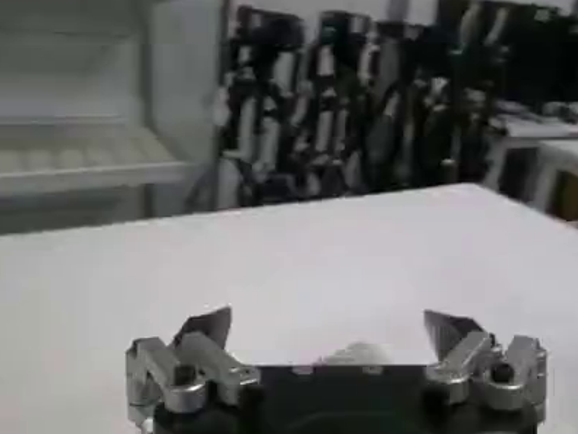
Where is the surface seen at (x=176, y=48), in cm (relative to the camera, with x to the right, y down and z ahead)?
(-25.4, -38.2, 108.4)

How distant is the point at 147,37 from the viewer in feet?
4.058

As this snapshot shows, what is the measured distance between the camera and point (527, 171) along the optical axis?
244.6 centimetres

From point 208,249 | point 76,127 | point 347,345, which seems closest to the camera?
point 347,345

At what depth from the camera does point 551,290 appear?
1.936ft

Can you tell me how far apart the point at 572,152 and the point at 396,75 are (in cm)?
59.1

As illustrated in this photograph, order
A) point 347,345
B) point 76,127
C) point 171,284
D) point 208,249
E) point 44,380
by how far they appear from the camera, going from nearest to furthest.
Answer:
point 44,380 → point 347,345 → point 171,284 → point 208,249 → point 76,127

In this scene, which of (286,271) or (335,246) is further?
(335,246)

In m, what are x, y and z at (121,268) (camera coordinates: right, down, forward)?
(-0.179, 0.055, 0.519)

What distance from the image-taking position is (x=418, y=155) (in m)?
1.522

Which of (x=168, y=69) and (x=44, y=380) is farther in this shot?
(x=168, y=69)

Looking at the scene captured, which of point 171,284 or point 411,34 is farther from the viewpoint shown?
point 411,34

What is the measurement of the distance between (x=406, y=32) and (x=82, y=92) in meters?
0.944

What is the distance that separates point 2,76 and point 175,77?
403 millimetres

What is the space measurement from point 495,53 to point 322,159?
0.683 m

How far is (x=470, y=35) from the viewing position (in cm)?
185.2

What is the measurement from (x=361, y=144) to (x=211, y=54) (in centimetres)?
76.9

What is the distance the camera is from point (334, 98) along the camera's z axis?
1.365 m

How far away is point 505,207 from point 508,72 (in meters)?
1.201

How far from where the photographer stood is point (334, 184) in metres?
1.432

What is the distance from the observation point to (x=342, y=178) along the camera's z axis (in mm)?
1466

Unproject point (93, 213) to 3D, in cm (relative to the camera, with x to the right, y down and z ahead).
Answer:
(-52.7, -1.1, 130.9)

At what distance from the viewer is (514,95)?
1864 mm
